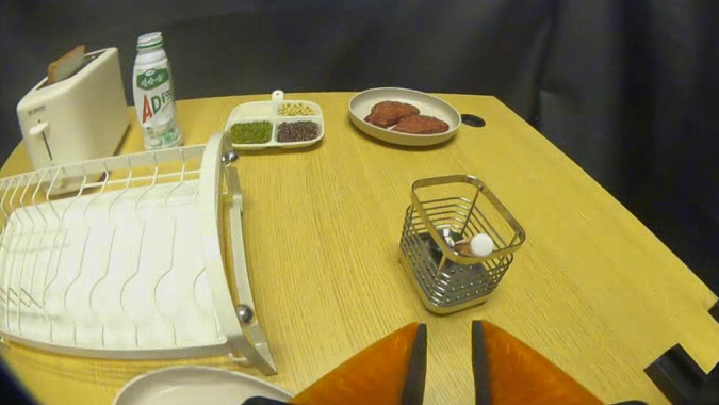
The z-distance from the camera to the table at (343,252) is 323 millimetres.
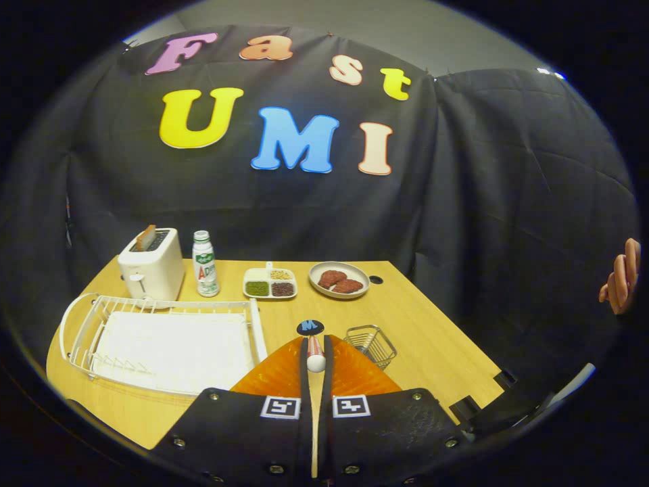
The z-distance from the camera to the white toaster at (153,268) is 338 millimetres.
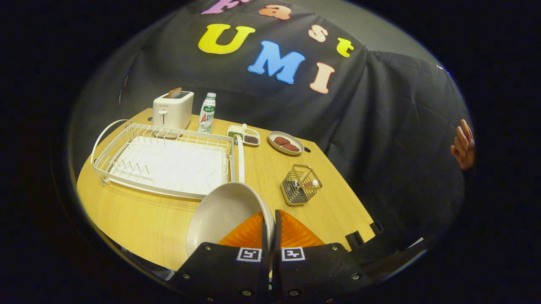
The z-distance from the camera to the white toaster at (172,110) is 314 millimetres.
